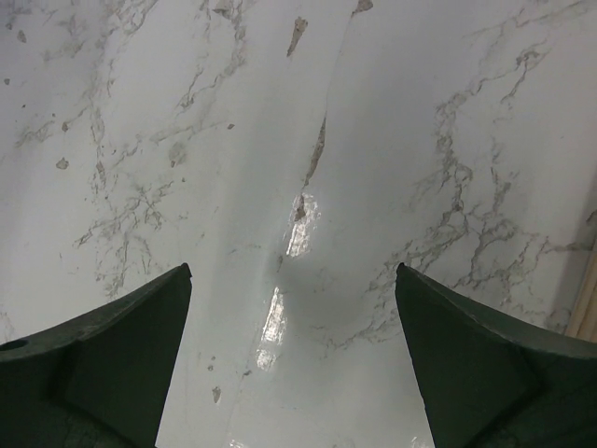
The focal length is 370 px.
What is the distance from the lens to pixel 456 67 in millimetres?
166

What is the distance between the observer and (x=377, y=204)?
6.89 inches

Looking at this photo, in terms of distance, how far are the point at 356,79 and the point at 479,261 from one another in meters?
0.104

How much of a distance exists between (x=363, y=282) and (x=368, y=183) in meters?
0.048

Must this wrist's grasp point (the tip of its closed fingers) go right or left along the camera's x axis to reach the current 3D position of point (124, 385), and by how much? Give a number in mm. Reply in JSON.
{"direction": "left", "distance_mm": 42}

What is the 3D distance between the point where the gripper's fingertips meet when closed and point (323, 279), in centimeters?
3.7

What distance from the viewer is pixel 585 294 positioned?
144 mm

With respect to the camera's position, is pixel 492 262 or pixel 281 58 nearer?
pixel 492 262

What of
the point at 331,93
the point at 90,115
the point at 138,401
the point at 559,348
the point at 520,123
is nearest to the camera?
the point at 559,348

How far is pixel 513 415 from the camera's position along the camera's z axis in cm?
7.0

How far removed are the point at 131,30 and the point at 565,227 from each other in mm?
261

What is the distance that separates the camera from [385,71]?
0.176 m

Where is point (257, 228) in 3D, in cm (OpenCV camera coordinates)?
(-2.1, 0.2, 19.5)

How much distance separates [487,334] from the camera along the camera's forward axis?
0.080m

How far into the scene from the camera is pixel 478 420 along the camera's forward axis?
8.3 cm

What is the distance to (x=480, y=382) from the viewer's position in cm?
8.2

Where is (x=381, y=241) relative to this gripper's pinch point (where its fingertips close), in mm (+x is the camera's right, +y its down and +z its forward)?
(42, -13, 25)

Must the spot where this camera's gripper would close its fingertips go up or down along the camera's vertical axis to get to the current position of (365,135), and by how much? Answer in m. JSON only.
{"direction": "up", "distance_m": 0.064}

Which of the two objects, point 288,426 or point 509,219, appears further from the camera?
point 288,426

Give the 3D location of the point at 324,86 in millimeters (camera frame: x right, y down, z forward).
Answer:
(14, -71, 186)

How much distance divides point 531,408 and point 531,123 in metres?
0.132

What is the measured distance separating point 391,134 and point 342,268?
6.8cm

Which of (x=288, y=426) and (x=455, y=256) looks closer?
(x=455, y=256)

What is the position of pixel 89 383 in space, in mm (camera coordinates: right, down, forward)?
(-45, 34, 78)

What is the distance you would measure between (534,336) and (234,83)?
183 mm

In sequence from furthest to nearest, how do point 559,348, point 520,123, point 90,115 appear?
point 90,115, point 520,123, point 559,348

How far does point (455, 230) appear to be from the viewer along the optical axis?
163mm
